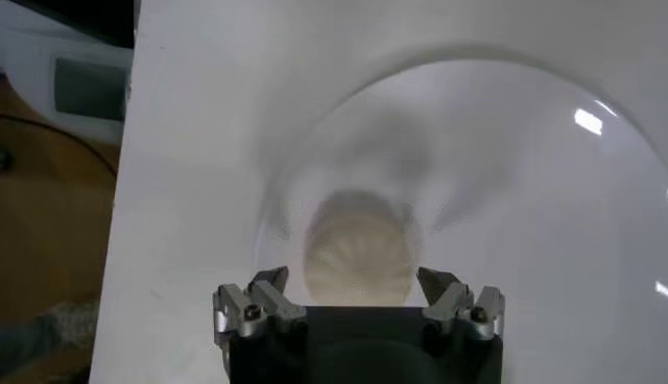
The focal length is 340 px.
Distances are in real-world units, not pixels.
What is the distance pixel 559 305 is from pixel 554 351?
3.7 cm

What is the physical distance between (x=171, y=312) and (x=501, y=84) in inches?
12.10

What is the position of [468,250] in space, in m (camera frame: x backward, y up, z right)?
(-0.266, -0.045, 0.101)

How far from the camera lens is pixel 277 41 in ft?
0.872

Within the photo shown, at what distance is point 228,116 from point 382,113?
0.120 m

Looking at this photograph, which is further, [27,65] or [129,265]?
[27,65]

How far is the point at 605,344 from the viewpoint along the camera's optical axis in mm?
263

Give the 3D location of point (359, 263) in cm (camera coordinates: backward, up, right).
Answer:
(-25.1, -5.1, 1.6)

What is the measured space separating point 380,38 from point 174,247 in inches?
9.11

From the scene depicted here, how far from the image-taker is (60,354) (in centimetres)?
94.9

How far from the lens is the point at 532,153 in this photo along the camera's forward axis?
10.14 inches

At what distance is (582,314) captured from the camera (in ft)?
0.865

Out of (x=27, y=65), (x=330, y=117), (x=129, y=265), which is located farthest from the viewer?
(x=27, y=65)

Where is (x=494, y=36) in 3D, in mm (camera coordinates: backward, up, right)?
(-263, 122, 121)

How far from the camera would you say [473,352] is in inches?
5.41

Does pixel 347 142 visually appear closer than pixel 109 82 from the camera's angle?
Yes

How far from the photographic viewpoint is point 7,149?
92.7 cm

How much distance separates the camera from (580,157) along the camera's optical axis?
0.251 m

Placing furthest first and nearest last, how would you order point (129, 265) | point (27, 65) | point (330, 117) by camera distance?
point (27, 65), point (129, 265), point (330, 117)

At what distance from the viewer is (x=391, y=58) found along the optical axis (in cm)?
26.5

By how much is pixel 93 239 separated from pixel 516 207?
1061 millimetres

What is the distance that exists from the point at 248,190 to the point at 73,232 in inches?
37.11

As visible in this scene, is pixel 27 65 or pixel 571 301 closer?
pixel 571 301
